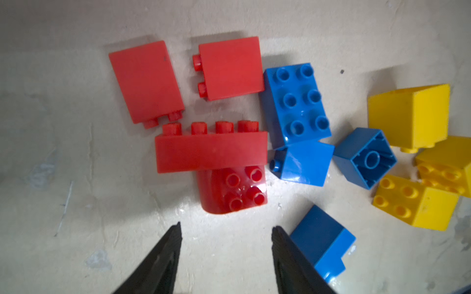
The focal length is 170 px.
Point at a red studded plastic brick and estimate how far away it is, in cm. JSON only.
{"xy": [141, 64], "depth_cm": 9.5}
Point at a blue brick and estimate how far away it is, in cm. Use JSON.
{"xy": [363, 155], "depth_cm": 12.7}
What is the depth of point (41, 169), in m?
0.108
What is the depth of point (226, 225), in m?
0.137
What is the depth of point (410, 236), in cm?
17.7
